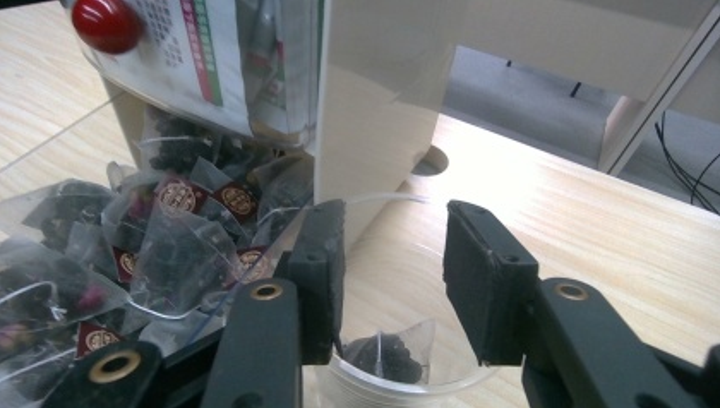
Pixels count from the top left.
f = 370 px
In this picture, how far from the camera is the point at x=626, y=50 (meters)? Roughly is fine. 1.18 m.
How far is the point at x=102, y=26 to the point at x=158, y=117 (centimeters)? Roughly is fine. 8 cm.
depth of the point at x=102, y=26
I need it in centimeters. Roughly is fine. 11 cm.
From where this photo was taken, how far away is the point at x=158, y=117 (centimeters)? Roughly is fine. 18 cm.
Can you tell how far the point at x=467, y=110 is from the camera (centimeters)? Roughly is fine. 169 cm.
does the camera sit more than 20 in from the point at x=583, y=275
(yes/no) No.
